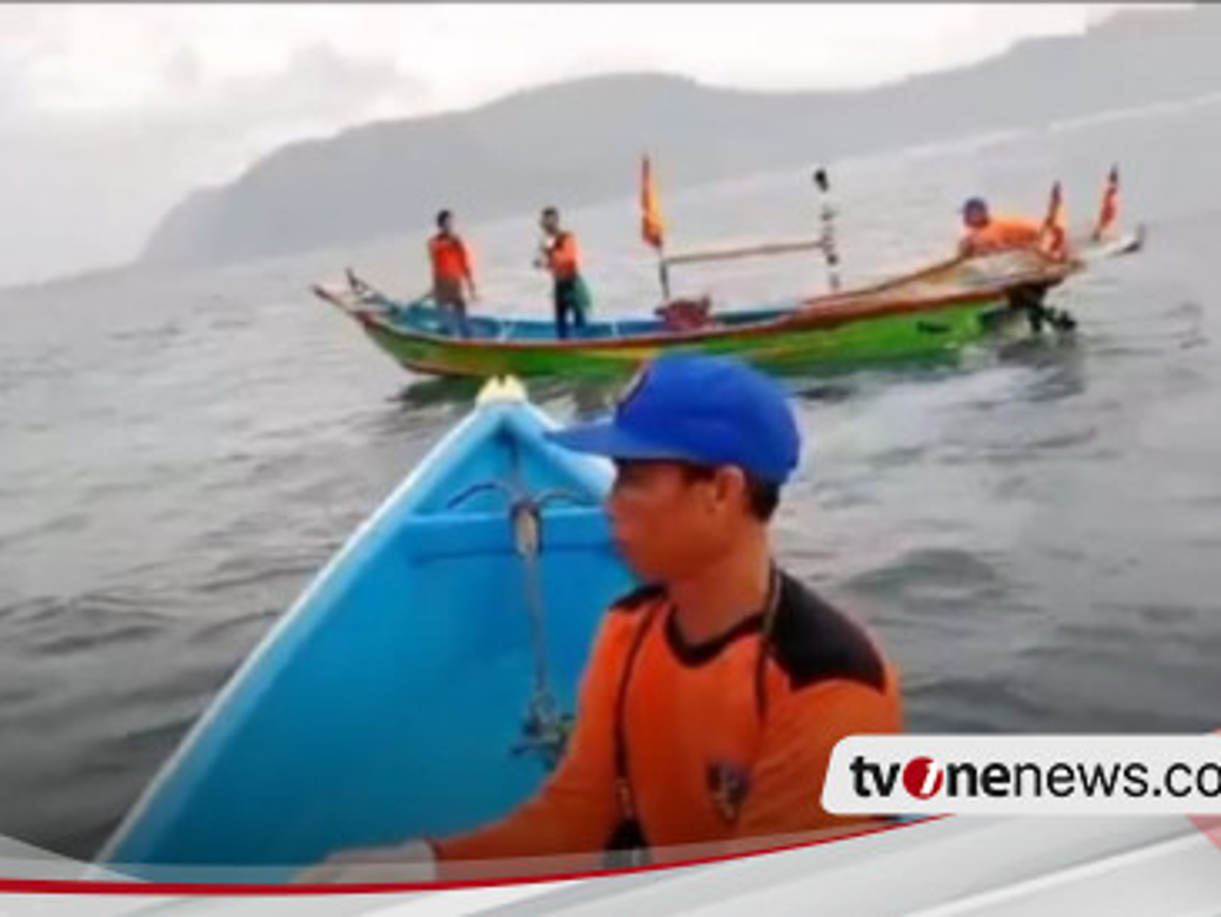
Work out how long the blue baseball cap at 697,420 is. Round it. Write numbers in words.
Twenty-six centimetres
I want to know how far the blue baseball cap at 697,420 is from the orange shirt at 704,731. Round it. Write numbers in words.
Thirty-four centimetres
What distance separates the orange shirt at 704,731 from the camera? Round it. Write numbers in words.
Two hundred eighty-eight centimetres
What's the depth to the man wearing blue cap at 687,657? Round it. Write numbers in words.
Two hundred eighty-seven centimetres
